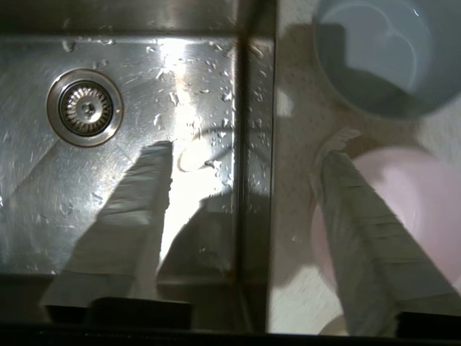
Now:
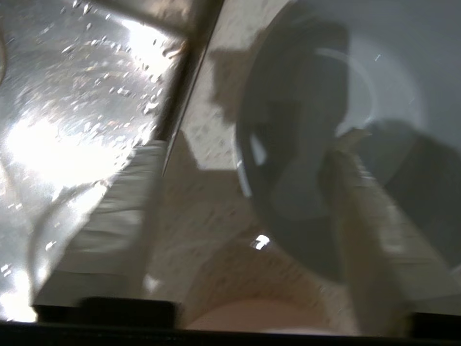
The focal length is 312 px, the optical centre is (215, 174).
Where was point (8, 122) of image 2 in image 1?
[135, 140]
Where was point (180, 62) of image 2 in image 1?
[238, 55]
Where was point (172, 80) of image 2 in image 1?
[237, 70]
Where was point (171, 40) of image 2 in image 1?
[227, 42]
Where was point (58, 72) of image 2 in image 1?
[157, 94]
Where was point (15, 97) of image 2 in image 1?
[134, 121]
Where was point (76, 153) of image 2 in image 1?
[186, 146]
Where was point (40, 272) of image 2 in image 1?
hidden
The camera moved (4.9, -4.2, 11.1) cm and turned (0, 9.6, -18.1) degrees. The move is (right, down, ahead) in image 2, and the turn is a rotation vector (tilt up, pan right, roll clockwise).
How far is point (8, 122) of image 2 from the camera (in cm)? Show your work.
Match in image 1: (135, 140)
Lens distortion: small
Without the rotation = (135, 140) rotated by (0, -9.6, 18.1) degrees = (93, 105)
Parallax in x = 93 - 8 = 85 px
Pixels from centre = 93 - 215 = -122 px
Depth = (focal length * move right - pixels from centre * move ahead) / parallax = (312 * 4.9 - (-122) * 11.1) / 85 = (1528.8 - (-1354.2)) / 85 = 2883 / 85 = 33.9 cm
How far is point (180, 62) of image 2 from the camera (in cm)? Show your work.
Match in image 1: (238, 55)
Lens distortion: small
Without the rotation = (238, 55) rotated by (0, -9.6, 18.1) degrees = (222, 61)
Parallax in x = 222 - 180 = 42 px
Pixels from centre = 222 - 215 = 7 px
Depth = (focal length * move right - pixels from centre * move ahead) / parallax = (312 * 4.9 - 7 * 11.1) / 42 = (1528.8 - 77.7) / 42 = 1451.1 / 42 = 34.5 cm
